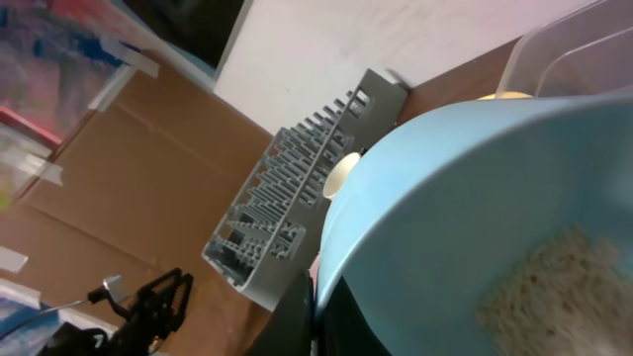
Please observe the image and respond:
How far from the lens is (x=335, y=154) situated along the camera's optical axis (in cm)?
56.7

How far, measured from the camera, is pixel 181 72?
1105 millimetres

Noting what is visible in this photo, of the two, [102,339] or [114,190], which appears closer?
[102,339]

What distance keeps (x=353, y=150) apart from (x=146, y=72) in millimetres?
840

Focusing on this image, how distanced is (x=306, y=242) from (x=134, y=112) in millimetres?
825

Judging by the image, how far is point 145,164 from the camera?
1.03 m

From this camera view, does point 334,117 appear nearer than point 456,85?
No

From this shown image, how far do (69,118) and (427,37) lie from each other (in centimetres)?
101.7

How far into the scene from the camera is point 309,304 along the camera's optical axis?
0.07 metres

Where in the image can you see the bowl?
[465,188]

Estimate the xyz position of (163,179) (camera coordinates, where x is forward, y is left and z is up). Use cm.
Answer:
(105.6, 49.4, -1.0)

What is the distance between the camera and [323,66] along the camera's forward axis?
0.72m

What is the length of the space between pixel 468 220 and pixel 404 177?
0.08 meters

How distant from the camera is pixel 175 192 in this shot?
1.07 metres

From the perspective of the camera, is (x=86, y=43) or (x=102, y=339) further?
(x=86, y=43)

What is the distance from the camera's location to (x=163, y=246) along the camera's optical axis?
1.04 metres

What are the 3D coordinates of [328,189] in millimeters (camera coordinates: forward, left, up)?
(474, -23, -19)

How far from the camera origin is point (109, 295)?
0.50m
